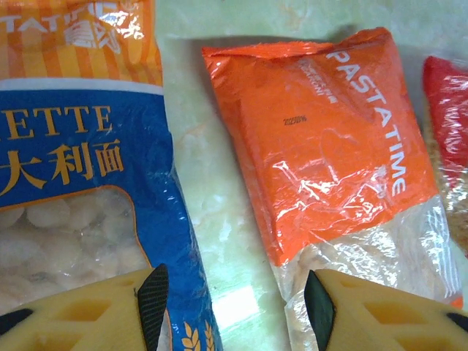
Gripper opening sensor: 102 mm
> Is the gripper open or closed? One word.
Open
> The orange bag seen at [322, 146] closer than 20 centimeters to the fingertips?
Yes.
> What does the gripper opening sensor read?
It reads 102 mm.
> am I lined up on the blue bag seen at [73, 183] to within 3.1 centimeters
No.
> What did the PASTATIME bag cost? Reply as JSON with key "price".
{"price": "can't tell from the photo"}
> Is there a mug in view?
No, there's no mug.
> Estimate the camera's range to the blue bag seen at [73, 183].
12.3 centimeters.
